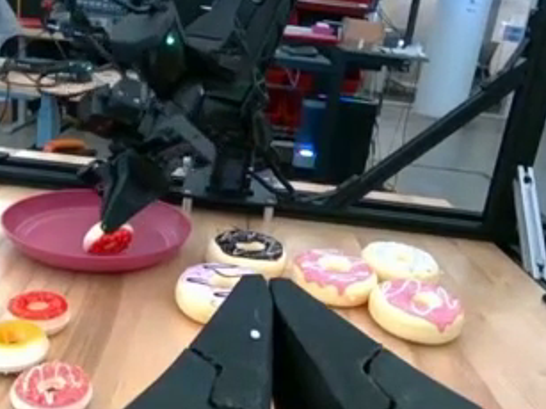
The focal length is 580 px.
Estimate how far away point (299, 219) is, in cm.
75.7
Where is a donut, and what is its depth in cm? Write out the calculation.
Pixel: (415, 308)
Edge pixels: (371, 304), (462, 319)
Size in pixels = √((462 − 371)² + (319 − 304)²) = 92 px
Real size ≈ 7.6 cm
Distance from the camera = focal length × real size ÷ size in pixels = 580 × 7.6 ÷ 92 = 47.9 cm
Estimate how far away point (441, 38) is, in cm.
446.5
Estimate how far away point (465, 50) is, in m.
4.465
